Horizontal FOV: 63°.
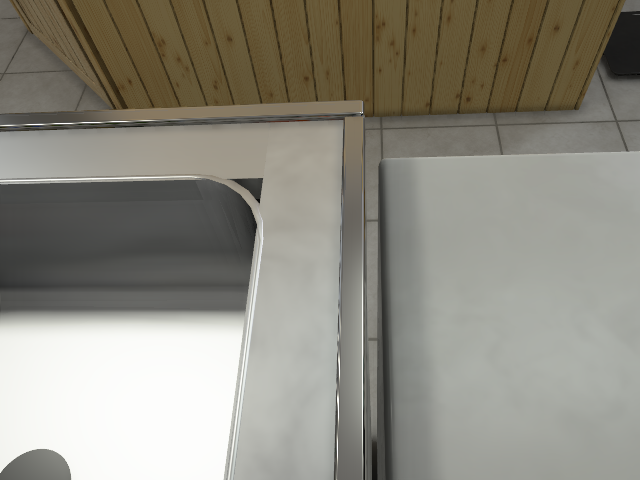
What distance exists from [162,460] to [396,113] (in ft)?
4.470

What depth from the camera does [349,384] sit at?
0.809 ft

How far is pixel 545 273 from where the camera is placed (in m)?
0.324

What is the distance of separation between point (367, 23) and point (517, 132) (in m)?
0.539

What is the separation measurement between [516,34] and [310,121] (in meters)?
1.197

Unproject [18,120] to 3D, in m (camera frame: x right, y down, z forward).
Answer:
(-0.212, -0.084, 0.370)

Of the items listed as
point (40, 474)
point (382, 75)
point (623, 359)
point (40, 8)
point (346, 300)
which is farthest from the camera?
point (40, 8)

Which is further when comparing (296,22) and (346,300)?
(296,22)

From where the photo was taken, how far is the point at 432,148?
1.507 m

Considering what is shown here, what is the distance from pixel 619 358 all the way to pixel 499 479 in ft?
0.320

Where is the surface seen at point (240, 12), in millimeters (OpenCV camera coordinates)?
(-200, -573, 1323)

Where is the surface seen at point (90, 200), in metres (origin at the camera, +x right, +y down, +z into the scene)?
(-0.155, -0.027, 0.354)

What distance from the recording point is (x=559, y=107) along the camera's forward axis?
5.032 ft

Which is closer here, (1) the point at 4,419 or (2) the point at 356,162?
(2) the point at 356,162

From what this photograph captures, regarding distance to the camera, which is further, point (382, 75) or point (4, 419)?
point (382, 75)

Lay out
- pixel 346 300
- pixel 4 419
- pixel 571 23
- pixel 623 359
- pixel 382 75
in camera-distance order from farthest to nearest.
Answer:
pixel 382 75 → pixel 571 23 → pixel 4 419 → pixel 623 359 → pixel 346 300

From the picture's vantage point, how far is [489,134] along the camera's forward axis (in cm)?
151.7

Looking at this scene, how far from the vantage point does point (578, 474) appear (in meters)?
0.262

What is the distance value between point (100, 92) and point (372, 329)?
1.155 metres

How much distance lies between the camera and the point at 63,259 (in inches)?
16.67

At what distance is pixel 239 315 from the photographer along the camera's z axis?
0.435 meters

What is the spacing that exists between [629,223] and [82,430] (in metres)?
0.412

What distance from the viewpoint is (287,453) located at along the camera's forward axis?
0.236 meters
